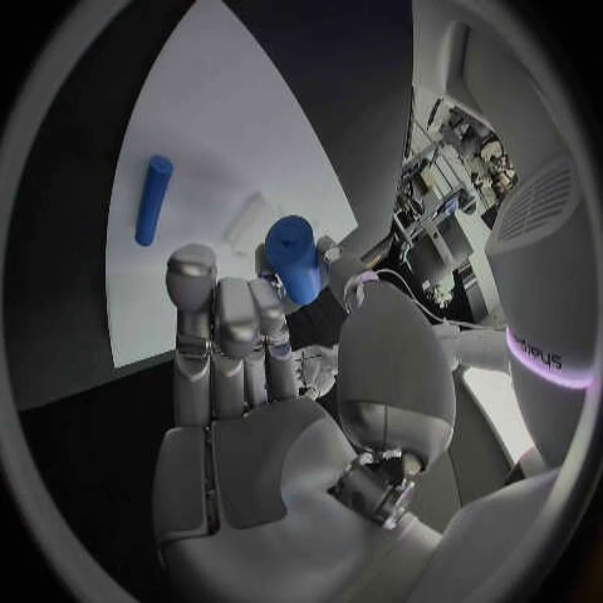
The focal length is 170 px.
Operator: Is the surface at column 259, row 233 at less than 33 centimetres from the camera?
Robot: yes
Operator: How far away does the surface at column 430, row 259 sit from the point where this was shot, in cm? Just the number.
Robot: 104.2
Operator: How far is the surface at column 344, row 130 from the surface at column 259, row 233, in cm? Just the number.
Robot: 12.7
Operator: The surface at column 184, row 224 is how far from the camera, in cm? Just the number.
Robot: 11.9
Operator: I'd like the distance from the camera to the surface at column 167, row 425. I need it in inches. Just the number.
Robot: 11.8
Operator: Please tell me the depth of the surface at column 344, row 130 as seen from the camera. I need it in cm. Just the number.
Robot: 12.7
